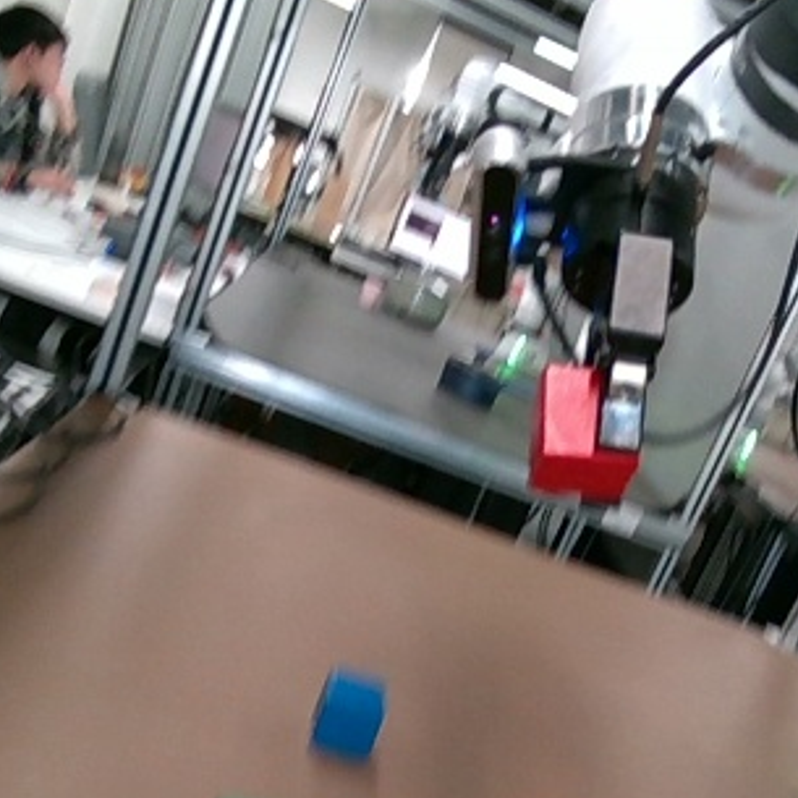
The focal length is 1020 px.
As far as I can tell, the red block at (566, 401) is 614 mm from the camera.
As far as I can tell, the blue block at (351, 699) is 837 mm from the camera.
To fit around the blue block at (351, 699), the fingers should spread 54 mm.
